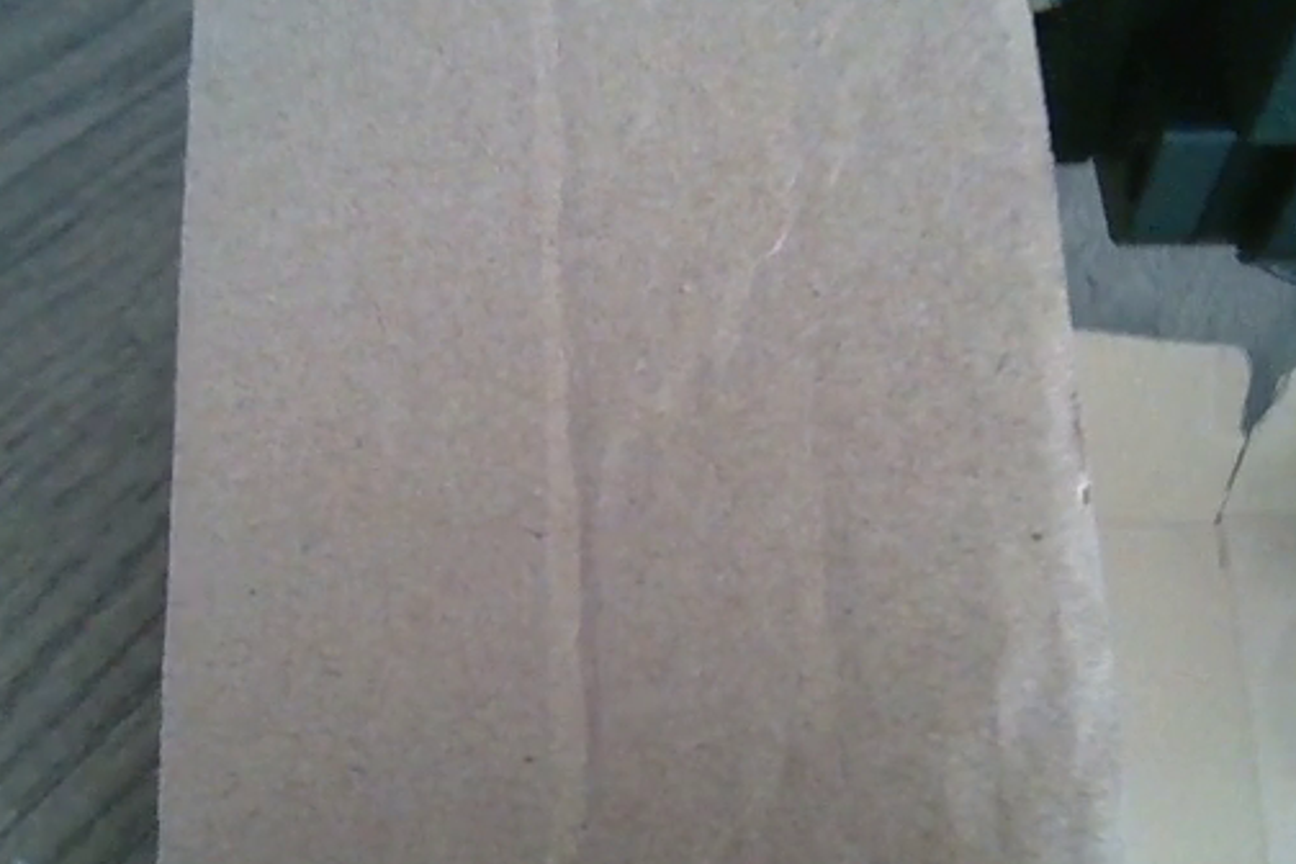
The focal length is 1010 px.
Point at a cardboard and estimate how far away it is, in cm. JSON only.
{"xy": [639, 734], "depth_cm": 6.9}
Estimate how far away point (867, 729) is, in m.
0.066
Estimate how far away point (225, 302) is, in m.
0.073
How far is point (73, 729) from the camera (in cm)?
22.8
